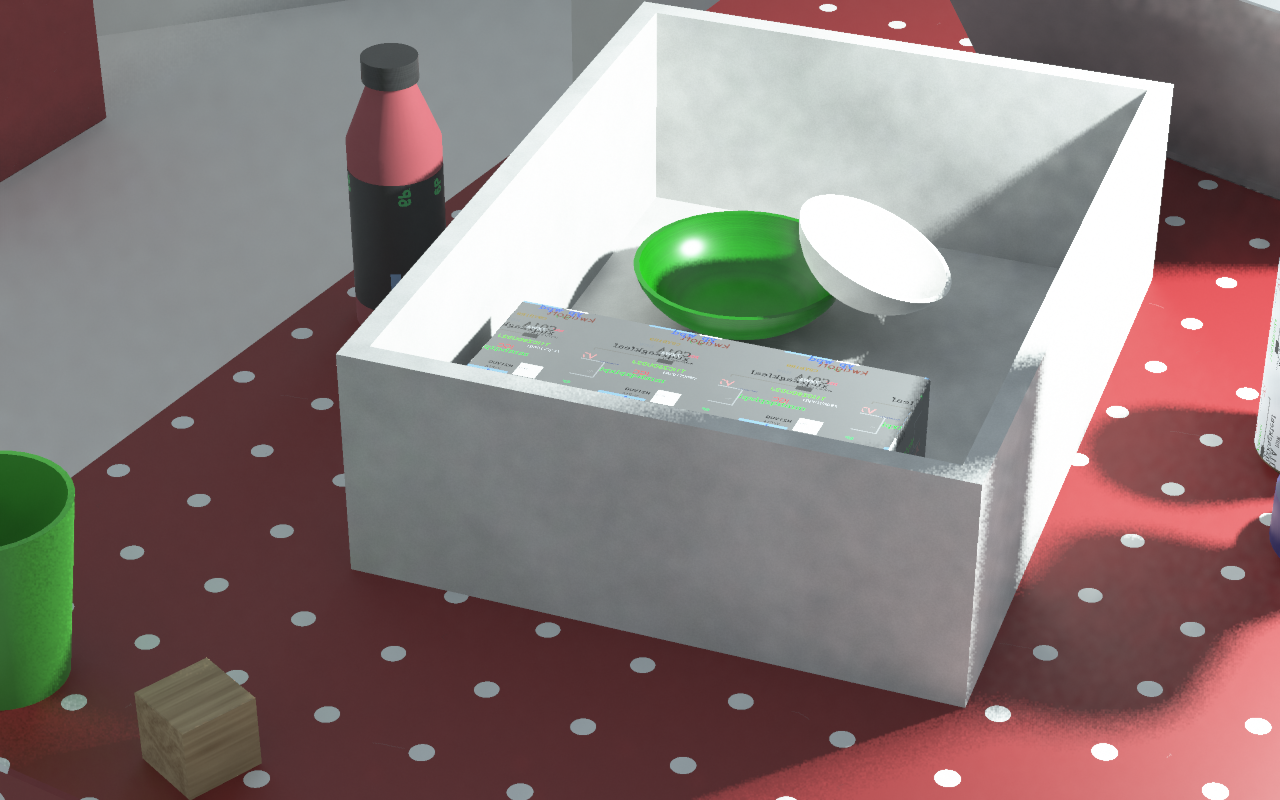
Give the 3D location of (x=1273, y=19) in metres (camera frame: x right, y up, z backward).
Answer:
(0.328, 0.197, -1.469)

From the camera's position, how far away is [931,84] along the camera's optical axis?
154.7 centimetres

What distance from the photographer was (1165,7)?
5.023 ft

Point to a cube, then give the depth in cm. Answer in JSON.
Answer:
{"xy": [198, 728], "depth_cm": 119.2}

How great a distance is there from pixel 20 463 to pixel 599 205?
410mm

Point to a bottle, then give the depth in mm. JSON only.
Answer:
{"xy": [392, 174], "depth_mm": 1470}

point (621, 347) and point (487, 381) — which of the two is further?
point (621, 347)

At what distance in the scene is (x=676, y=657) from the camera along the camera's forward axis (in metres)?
1.290

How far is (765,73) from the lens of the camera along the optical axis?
1580 mm

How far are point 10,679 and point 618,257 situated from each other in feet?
1.565

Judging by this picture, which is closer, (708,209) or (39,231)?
(708,209)

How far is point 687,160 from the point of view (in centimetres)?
162.8

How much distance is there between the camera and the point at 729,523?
1.252 meters

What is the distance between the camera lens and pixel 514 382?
4.140 ft

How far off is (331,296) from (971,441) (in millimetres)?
368

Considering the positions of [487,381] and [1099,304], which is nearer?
[487,381]

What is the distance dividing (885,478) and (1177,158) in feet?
1.808

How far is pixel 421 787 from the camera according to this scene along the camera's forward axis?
47.82 inches

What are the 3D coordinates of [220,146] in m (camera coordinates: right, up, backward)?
(-0.527, 0.318, -3.567)
